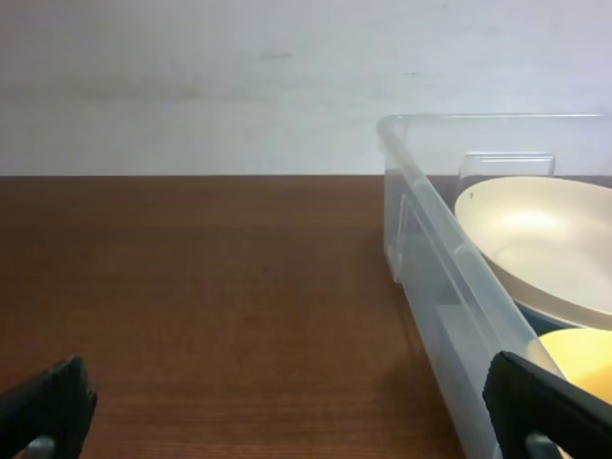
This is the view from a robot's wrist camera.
Estimate the distance from the fingertips to the large bowl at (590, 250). Tell me briefly.

Distance from the fingertips to the large bowl: 39.7 cm.

